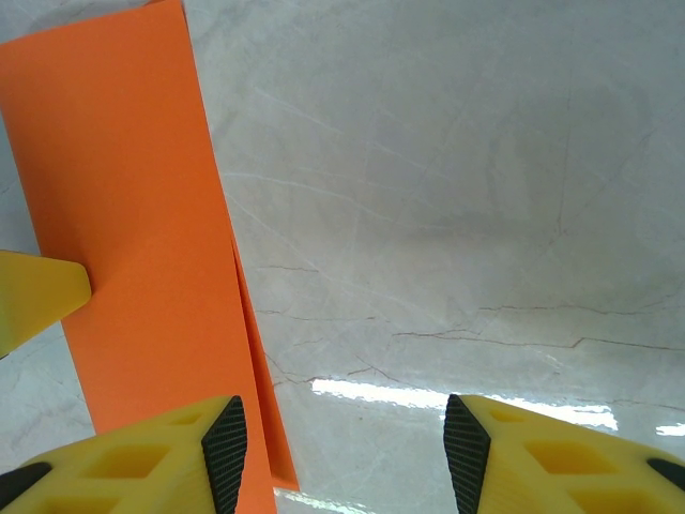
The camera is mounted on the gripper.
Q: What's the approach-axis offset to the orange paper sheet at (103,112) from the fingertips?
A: Around 9.9 centimetres forward.
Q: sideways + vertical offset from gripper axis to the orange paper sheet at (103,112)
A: 9.2 centimetres left and 5.2 centimetres up, then it's aligned.
